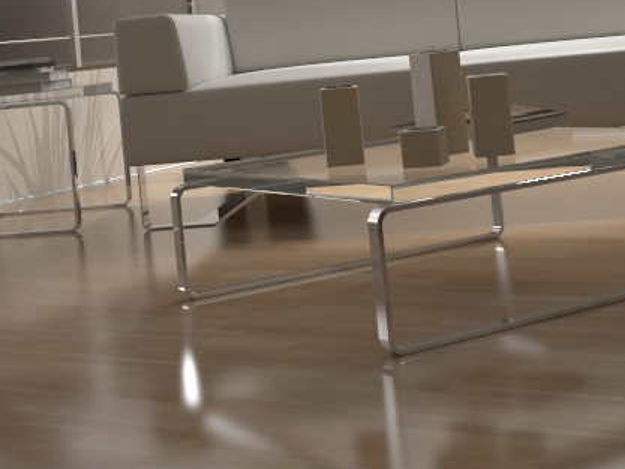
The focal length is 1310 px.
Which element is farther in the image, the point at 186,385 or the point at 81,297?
the point at 81,297

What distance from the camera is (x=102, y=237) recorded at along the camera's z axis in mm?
3561

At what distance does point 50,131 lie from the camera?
4858 mm

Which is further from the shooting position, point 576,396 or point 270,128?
point 270,128

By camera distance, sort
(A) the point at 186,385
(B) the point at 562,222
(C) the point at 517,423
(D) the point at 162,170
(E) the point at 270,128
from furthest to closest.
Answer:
1. (D) the point at 162,170
2. (E) the point at 270,128
3. (B) the point at 562,222
4. (A) the point at 186,385
5. (C) the point at 517,423

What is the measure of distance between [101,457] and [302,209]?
7.05ft

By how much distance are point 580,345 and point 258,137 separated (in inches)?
61.5

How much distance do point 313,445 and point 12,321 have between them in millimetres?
1076

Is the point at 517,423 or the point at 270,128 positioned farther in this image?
the point at 270,128

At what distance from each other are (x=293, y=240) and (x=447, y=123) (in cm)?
94

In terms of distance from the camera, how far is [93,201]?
14.6 feet

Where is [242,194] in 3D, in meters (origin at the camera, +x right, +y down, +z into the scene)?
(-0.22, -0.13, 4.22)

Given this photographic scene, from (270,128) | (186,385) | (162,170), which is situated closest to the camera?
(186,385)

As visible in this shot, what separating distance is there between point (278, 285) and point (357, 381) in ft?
2.55

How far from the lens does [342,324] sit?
2255mm

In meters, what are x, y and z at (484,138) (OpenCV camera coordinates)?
(0.29, -0.16, 2.24)

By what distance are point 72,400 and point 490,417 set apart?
611 mm

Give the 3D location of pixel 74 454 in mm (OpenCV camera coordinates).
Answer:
(-293, 265, 1675)

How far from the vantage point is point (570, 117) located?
10.8 ft

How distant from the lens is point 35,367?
2.15m

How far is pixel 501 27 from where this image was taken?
3.86 meters

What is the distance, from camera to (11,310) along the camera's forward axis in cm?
264

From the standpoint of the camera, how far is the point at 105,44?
5923 mm
